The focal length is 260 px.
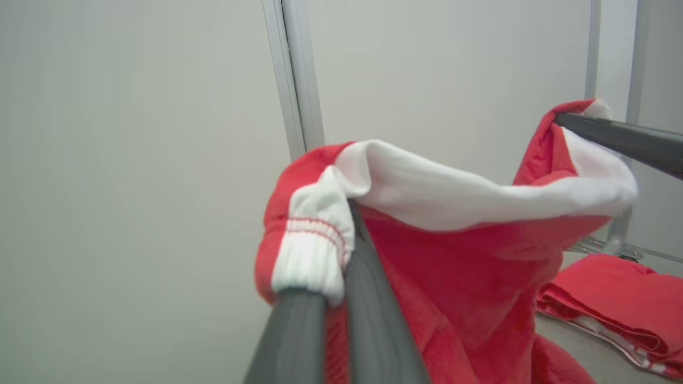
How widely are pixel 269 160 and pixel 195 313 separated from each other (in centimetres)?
29.0

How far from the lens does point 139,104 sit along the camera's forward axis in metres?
0.348

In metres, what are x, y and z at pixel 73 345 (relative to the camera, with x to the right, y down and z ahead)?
(-0.400, 0.239, 0.363)

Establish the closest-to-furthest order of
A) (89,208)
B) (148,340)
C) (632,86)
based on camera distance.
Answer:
(89,208) < (148,340) < (632,86)

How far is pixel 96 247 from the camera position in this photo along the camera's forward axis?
0.356 m

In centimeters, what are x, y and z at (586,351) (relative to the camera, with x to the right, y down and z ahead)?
(30.0, 20.5, 30.5)

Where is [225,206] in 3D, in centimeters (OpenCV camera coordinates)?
(-19.0, 3.5, 42.8)

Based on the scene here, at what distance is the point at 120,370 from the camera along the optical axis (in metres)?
0.399

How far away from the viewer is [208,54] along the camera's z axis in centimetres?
37.4

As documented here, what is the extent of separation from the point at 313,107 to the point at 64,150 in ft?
1.153

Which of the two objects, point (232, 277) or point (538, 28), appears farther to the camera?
point (538, 28)

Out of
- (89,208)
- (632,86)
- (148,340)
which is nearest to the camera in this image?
(89,208)

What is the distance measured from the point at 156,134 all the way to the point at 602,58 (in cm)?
110.1

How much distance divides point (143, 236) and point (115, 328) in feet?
0.505

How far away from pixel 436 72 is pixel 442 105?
73 mm

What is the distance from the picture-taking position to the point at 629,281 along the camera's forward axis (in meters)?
0.364

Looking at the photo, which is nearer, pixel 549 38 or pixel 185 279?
pixel 185 279

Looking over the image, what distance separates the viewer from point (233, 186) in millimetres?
428

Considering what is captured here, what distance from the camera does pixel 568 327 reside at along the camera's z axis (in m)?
0.346

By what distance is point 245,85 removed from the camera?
405 mm

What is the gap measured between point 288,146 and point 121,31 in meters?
0.268

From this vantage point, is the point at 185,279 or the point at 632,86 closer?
the point at 185,279

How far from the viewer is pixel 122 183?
357 millimetres
